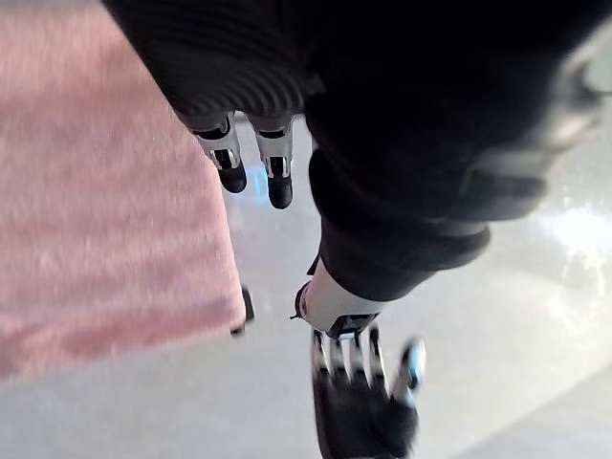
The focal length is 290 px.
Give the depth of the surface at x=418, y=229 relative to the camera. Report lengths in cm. 7.9 cm
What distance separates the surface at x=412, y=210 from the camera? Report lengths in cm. 7.4 cm
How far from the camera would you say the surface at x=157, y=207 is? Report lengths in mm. 270 mm
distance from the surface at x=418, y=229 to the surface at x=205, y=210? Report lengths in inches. 9.7 in
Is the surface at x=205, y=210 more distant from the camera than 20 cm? Yep
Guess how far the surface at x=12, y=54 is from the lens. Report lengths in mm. 199 mm
